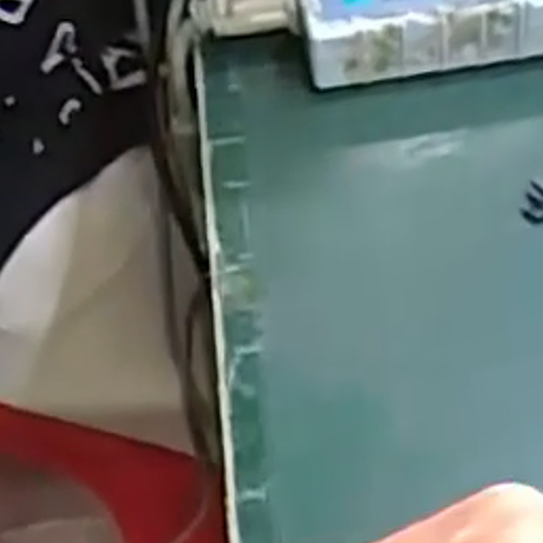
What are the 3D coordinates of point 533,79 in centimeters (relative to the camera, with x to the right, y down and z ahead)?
(10.7, -7.8, 49.8)

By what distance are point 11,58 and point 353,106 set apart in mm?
247

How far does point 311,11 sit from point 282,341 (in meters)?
0.15

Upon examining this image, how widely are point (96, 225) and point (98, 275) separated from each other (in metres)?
0.03

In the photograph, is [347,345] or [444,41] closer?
[347,345]

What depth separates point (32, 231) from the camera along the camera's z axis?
0.71 metres

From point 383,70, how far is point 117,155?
28.4cm

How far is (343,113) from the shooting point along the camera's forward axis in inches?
19.56

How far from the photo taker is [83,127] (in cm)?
72.6

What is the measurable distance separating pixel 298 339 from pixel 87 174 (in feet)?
1.15

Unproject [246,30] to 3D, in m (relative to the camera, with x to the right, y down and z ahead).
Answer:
(-0.010, -0.100, 0.518)

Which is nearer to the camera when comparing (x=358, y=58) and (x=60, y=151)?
(x=358, y=58)

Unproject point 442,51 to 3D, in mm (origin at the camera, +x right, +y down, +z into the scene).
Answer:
(69, -88, 494)

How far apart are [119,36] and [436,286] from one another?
36.5cm

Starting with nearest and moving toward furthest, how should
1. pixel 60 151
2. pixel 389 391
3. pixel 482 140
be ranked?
pixel 389 391 < pixel 482 140 < pixel 60 151

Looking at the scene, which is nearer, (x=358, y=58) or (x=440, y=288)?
(x=440, y=288)

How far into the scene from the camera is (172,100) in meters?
0.56

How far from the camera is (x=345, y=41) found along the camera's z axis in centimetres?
48.6

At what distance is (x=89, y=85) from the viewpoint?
71.9 centimetres

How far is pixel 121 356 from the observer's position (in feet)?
2.28

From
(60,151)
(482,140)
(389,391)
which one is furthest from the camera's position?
(60,151)

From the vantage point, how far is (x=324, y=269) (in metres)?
0.44

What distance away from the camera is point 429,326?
424mm
